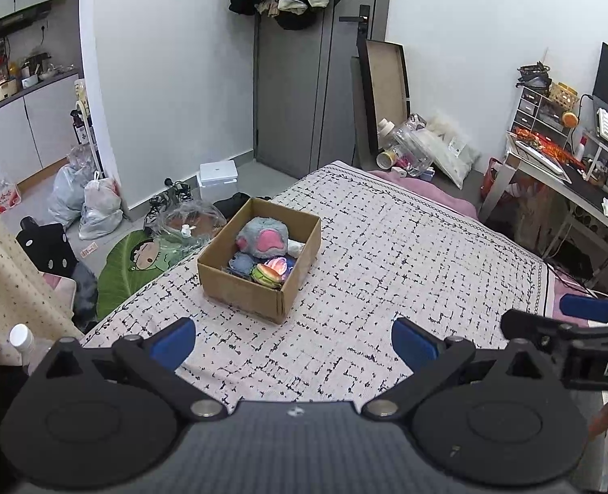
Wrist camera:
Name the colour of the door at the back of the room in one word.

Grey

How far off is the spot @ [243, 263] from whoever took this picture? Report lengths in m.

0.560 m.

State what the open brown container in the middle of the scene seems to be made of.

It seems to be made of cardboard.

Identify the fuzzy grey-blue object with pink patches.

It is a soft plush toy.

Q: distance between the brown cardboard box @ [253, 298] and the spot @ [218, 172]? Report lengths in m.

1.162 m.

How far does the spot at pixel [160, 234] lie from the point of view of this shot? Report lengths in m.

1.214 m.

